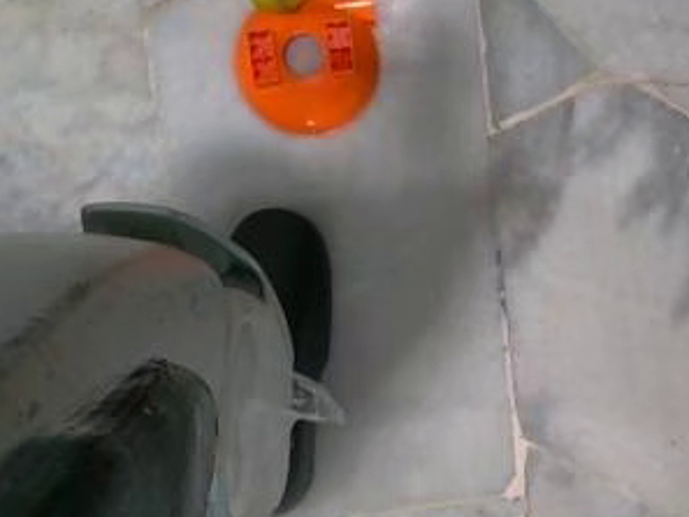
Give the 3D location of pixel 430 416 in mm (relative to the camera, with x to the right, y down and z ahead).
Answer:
(58, 108, 637)

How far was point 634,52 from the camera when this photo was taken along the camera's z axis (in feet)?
2.034

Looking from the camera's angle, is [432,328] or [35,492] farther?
[432,328]

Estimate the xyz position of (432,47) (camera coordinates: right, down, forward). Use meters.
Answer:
(0.058, -0.136, 0.628)

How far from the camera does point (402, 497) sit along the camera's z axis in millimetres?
640

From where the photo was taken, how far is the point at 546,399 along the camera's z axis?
63.3 centimetres

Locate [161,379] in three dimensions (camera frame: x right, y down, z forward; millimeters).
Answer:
(-18, 12, 96)

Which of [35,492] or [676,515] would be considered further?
[676,515]

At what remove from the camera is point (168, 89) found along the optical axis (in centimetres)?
63.8

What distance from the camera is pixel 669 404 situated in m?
0.628

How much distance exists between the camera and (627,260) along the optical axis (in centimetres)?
62.7

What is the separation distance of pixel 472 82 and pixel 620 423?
251 millimetres

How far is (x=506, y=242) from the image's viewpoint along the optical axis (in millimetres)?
631

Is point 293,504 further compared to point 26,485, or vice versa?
point 293,504

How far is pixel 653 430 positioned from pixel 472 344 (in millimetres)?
139

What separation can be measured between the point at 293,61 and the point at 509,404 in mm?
265

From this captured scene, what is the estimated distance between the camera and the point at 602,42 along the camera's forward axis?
2.038ft

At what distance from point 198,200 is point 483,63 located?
0.682 ft

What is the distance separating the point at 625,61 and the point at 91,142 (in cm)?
35.3

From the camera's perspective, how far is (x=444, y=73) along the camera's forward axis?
62.8 cm

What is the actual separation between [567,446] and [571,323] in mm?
85
